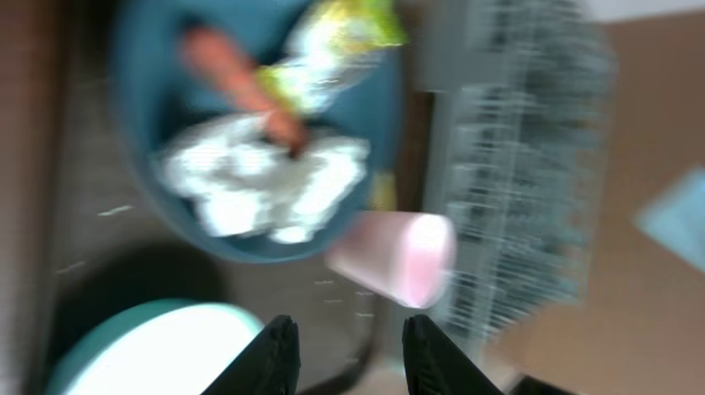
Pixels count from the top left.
Q1. Is the pink cup on the left or right of the gripper as seen in the photo?
A1. Right.

Q2. How much more forward travel do the fingers need to be level with the pink cup?
A2. About 7in.

